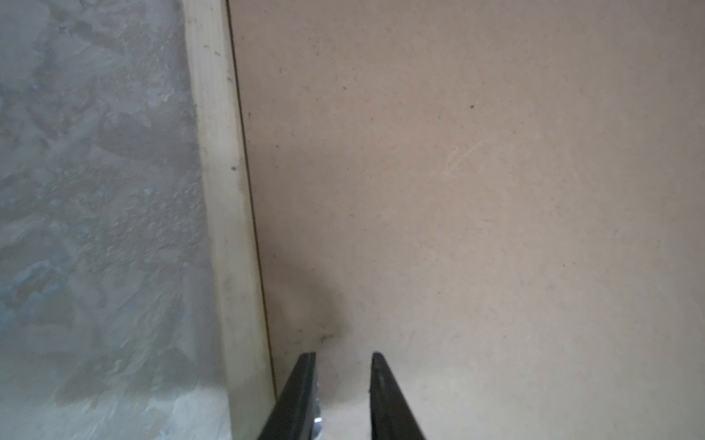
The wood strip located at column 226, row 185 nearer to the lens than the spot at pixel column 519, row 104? Yes
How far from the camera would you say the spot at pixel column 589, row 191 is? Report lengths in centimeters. 14.2 cm or so.
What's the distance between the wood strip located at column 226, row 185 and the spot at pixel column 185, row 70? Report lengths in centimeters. roughly 5.1 cm
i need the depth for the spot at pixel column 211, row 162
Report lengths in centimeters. Approximately 10.8 cm.
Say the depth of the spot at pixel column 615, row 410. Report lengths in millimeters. Approximately 142 mm.
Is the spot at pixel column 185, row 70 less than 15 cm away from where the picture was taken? Yes
